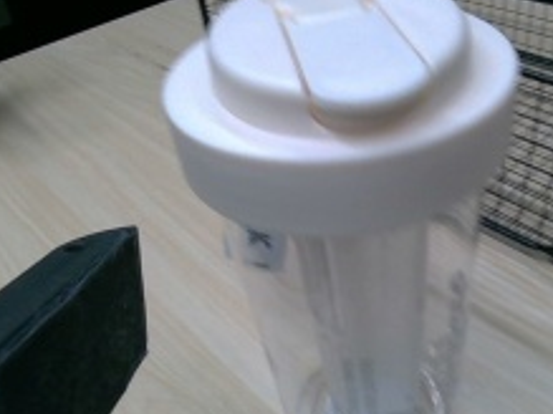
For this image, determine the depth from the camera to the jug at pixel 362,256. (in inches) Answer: 4.8 in
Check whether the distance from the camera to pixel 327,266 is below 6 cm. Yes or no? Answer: No
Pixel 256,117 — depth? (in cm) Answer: 11.2 cm
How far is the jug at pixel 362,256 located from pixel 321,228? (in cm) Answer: 1.7 cm
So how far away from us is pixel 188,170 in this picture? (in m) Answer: 0.127 m
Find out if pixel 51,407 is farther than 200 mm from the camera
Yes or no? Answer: No
